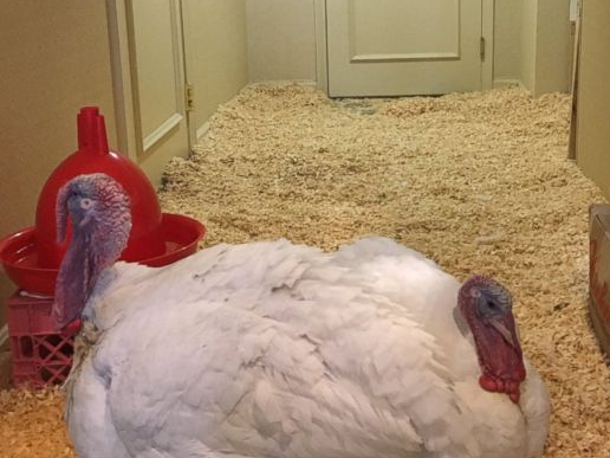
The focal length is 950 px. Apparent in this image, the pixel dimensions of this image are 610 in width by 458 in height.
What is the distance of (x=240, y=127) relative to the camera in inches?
197

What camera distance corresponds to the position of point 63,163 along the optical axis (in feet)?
7.66

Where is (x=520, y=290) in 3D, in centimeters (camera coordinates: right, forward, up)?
(64, 280, -18)

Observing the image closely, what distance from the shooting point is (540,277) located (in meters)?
2.89

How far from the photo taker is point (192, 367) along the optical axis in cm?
132

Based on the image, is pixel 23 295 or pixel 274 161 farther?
pixel 274 161

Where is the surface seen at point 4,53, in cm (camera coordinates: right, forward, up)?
(-77, 246, 45)

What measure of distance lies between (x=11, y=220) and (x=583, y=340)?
1.52m

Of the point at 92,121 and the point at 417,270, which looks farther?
the point at 92,121

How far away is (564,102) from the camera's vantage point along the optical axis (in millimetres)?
5144

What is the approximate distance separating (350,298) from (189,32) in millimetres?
3295

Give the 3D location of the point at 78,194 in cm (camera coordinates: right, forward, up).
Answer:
(-36, 154, 6)

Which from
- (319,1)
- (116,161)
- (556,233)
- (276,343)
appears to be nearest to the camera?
(276,343)

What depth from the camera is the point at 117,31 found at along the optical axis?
3.30 m

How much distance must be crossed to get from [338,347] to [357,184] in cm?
268

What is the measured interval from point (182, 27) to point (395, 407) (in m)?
3.30

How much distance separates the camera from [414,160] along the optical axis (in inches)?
173

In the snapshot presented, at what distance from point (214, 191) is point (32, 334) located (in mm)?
1695

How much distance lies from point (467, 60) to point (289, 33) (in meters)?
1.13

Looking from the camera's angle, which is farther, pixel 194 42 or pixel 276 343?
pixel 194 42

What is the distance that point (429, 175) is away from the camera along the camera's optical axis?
4.11m

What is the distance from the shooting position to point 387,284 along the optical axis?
1.80 m

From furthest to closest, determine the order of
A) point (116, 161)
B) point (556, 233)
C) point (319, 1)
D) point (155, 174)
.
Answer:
point (319, 1) > point (155, 174) > point (556, 233) > point (116, 161)
